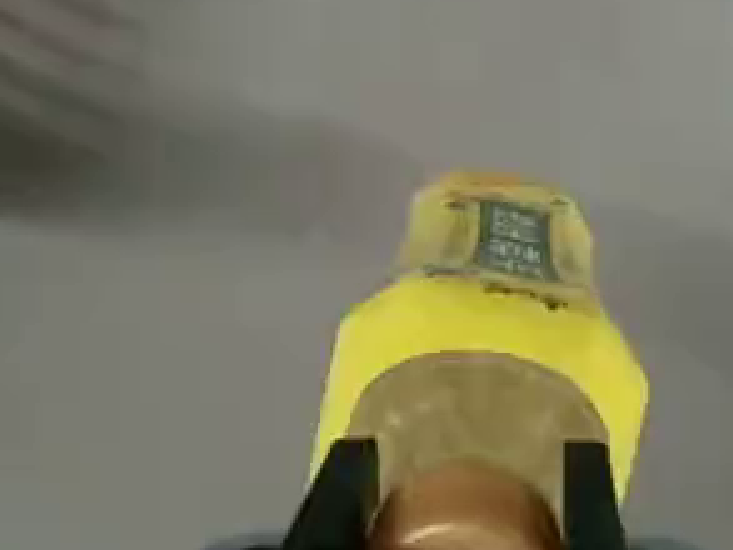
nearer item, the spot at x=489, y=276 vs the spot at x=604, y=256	spot at x=489, y=276
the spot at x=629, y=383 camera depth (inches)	7.1
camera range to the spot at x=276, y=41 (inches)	19.7
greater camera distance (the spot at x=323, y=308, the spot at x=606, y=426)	spot at x=323, y=308
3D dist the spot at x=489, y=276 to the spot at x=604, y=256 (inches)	13.2
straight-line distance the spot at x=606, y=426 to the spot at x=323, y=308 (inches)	14.6
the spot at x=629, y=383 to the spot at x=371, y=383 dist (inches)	1.9
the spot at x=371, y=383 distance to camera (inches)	6.7
